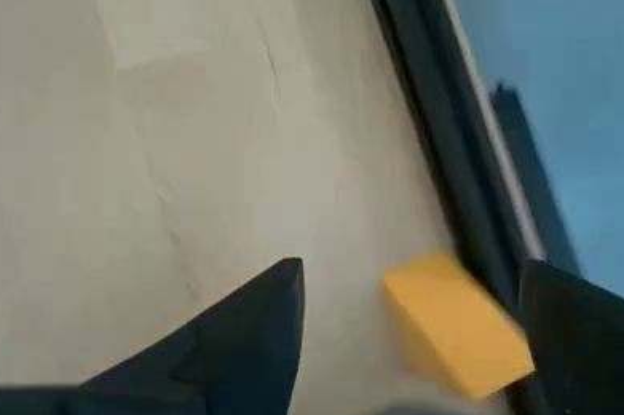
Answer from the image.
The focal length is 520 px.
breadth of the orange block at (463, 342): 0.039 m.
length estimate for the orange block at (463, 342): 0.058 m.
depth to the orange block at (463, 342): 0.179 m.
